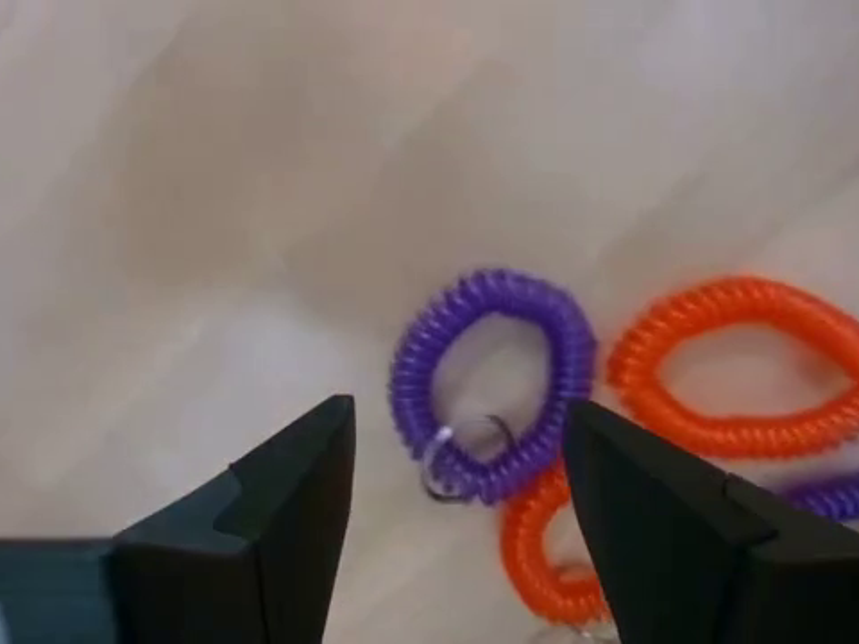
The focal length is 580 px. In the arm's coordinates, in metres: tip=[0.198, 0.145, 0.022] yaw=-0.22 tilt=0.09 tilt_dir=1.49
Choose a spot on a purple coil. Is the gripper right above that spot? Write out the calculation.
Purple coil: pixel (494, 376)
Going straight down, the gripper lands at: (462, 371)
Error right in the picture ≈ 0.008 m
Error up in the picture ≈ -0.001 m
Picture right, in the arm's axes = (cos(yaw), sin(yaw)) = (cos(-0.22), sin(-0.22)) = (0.976, -0.218)
Picture up, in the arm's axes = (-sin(yaw), cos(yaw)) = (0.218, 0.976)
Move = error right × picture right + error up × picture up = 0.008 × (0.976, -0.218) + (-0.001) × (0.218, 0.976) = (0.008, -0.003) m
New position = tip + move = (0.198, 0.145) + (0.008, -0.003) = (0.206, 0.142) m
Length of the move = √(0.008² + (-0.003)²) = 0.009 m
Lined up (within 0.02 m)? 0.009 < 0.02, so yes
